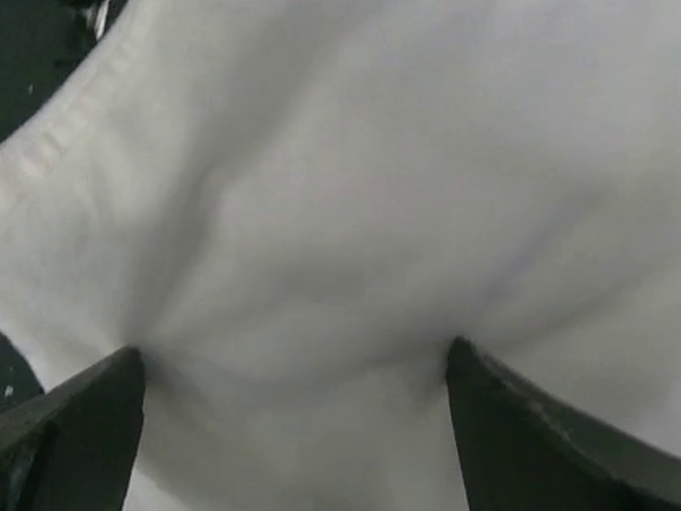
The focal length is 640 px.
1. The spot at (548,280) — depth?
15.0 cm
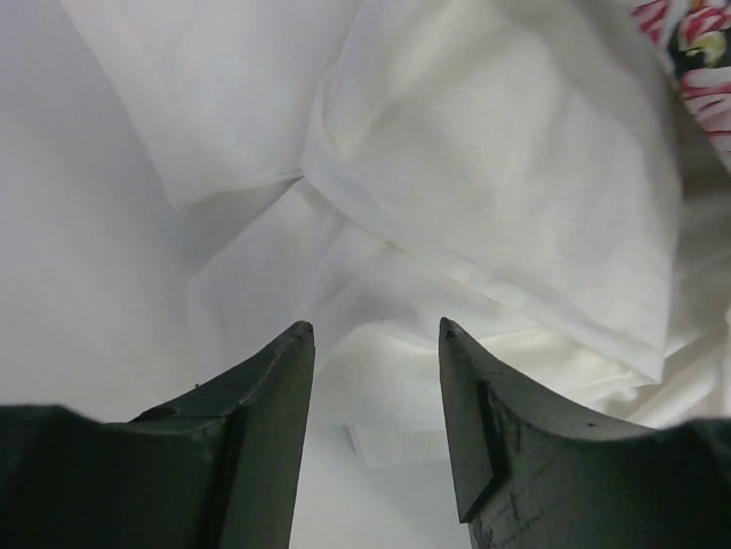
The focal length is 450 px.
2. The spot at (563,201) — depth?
18.2 cm
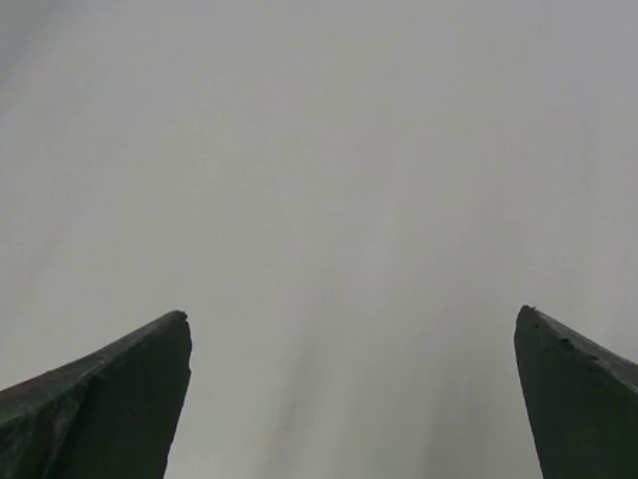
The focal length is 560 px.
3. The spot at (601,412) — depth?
9.3 cm
